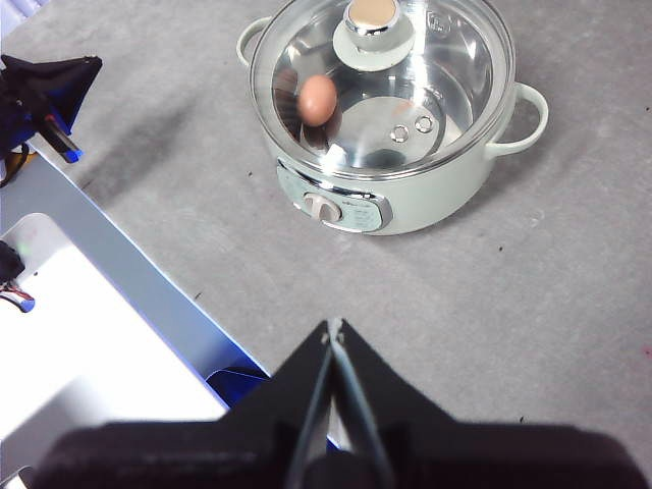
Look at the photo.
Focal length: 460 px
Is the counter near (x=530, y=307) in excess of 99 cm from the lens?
No.
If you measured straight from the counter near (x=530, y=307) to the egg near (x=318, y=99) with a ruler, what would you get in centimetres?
29.7 cm.
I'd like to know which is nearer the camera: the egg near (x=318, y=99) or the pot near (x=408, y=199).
The pot.
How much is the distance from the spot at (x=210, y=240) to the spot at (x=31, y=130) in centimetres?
20.2 cm.
